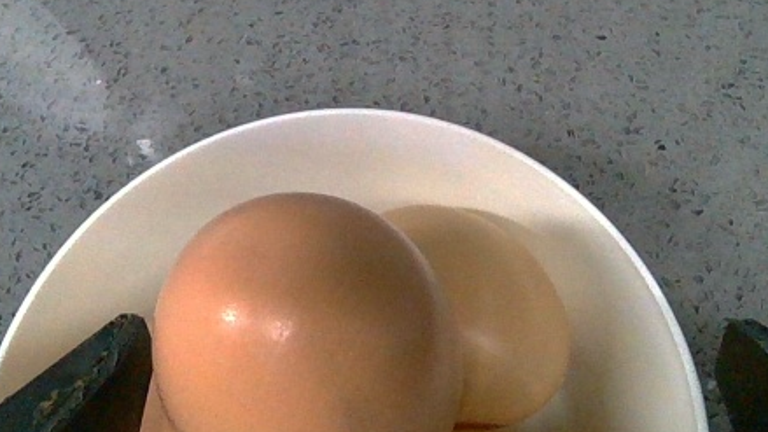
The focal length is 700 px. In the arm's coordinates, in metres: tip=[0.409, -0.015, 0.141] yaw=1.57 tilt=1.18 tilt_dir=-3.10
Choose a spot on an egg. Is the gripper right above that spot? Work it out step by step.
Egg: pixel (305, 348)
Going straight down, the gripper lands at: (421, 338)
Offset right in the picture ≈ -0.014 m
Offset up in the picture ≈ -0.009 m
Picture right, in the arm's axes = (cos(yaw), sin(yaw)) = (cos(1.57), sin(1.57)) = (0.001, 1.000)
Picture up, in the arm's axes = (-sin(yaw), cos(yaw)) = (-1.000, 0.001)
Move = offset right × picture right + offset up × picture up = -0.014 × (0.001, 1.000) + (-0.009) × (-1.000, 0.001) = (0.009, -0.014) m
Target = tip + move = (0.409, -0.015) + (0.009, -0.014) = (0.418, -0.029) m
Distance to move = √(0.009² + (-0.014)²) = 0.017 m
Lined up (within 0.02 m)? 0.017 < 0.02, so yes
